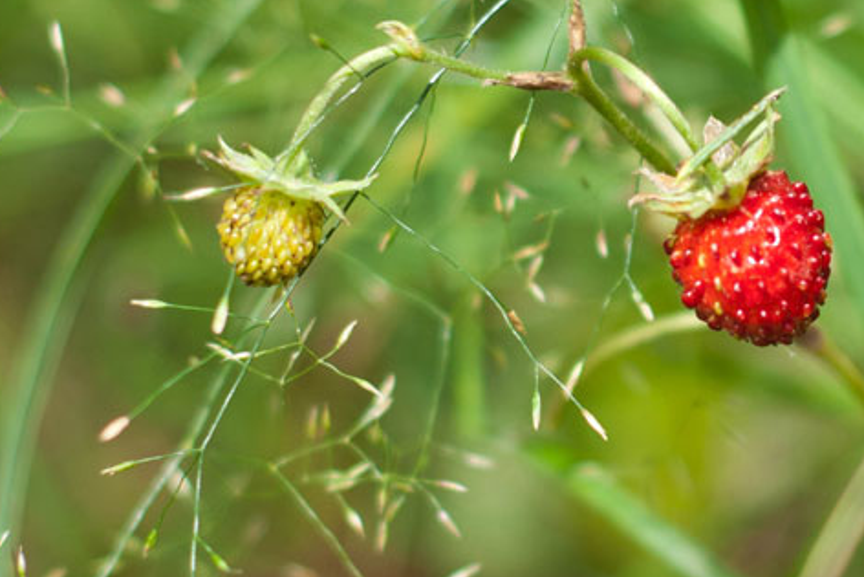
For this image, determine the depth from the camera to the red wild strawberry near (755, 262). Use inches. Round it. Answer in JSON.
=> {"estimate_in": 5}
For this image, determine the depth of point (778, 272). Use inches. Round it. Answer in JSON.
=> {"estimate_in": 5}
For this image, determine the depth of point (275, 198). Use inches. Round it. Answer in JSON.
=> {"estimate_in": 5}
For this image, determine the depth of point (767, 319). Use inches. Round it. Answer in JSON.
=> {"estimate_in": 5}
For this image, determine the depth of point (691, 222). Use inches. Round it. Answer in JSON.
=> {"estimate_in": 5}
